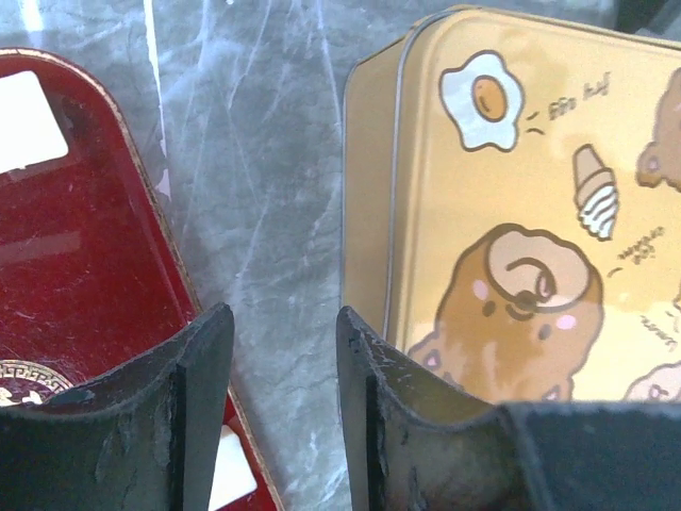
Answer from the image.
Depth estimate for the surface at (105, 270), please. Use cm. 16.8 centimetres
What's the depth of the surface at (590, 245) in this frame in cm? 18.0 centimetres
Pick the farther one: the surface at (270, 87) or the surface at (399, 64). the surface at (270, 87)
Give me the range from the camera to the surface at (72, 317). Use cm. 16.5 centimetres
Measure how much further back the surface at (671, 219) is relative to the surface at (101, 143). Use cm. 3.3 centimetres
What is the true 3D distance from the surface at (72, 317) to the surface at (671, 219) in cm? 23.8 centimetres
